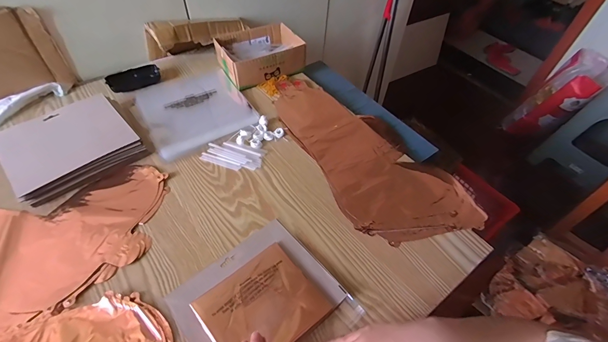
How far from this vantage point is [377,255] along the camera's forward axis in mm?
483

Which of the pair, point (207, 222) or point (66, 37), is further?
point (66, 37)

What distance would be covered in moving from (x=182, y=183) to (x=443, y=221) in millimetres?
456

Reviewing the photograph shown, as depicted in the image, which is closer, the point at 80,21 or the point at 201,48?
the point at 80,21

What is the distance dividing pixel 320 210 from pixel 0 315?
1.514 feet

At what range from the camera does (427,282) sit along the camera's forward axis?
461 millimetres

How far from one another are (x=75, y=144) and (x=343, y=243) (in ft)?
1.625

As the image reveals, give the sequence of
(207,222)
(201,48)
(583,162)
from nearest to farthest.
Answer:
(207,222), (201,48), (583,162)

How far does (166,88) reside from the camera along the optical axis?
70.9 cm

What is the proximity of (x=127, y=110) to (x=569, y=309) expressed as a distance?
3.802ft

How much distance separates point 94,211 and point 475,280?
2.947 feet

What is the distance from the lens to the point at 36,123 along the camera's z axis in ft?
1.868

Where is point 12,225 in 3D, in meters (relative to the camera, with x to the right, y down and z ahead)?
(-0.455, 0.085, 0.485)

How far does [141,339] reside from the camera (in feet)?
1.286

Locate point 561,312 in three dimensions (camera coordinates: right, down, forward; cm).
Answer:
(65.6, 36.2, 79.2)

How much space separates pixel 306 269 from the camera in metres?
0.455

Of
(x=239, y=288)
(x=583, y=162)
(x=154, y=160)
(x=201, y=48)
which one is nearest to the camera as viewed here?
(x=239, y=288)

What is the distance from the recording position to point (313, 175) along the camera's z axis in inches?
22.70

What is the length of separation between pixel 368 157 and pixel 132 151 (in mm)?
438

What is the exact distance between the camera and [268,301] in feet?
1.372

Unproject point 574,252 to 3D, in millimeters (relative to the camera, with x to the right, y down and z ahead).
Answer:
(736, 223, 847)

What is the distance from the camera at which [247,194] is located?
543 mm
